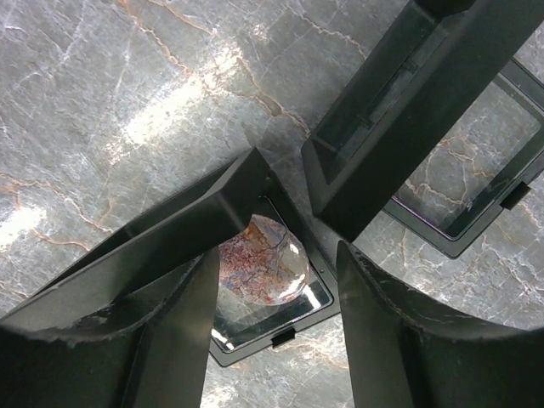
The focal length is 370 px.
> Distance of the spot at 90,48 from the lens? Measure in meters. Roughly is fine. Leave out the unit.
0.13
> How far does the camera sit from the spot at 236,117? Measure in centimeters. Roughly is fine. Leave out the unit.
14
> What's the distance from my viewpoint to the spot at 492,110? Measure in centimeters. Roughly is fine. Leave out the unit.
14
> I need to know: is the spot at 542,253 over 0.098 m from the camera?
Yes.
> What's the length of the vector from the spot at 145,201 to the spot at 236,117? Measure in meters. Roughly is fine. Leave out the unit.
0.05
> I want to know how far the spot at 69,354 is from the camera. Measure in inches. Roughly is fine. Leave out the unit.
2
